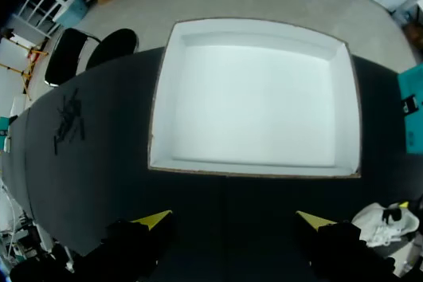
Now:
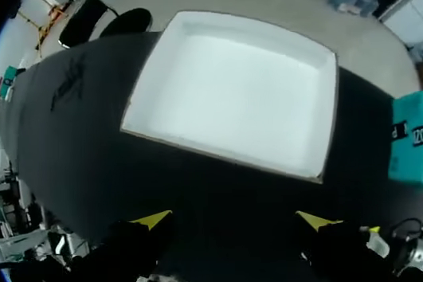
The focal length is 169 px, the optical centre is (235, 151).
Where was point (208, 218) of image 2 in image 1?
[256, 232]
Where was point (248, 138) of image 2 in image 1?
[280, 145]
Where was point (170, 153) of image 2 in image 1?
[205, 177]
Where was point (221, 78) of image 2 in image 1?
[240, 88]
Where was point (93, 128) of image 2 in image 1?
[109, 167]
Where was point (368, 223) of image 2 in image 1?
[396, 199]
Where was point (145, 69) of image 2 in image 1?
[159, 96]
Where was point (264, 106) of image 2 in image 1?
[289, 109]
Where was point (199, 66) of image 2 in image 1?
[212, 79]
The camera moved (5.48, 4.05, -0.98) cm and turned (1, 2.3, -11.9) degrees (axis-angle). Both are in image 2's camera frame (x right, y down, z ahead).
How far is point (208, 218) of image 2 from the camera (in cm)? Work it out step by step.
In image 1: (256, 232)
Lens distortion: too large to triangulate
Estimated depth ≈ 35.4 cm
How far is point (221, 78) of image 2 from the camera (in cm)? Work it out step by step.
In image 1: (240, 88)
Lens distortion: too large to triangulate
Estimated depth ≈ 36.1 cm
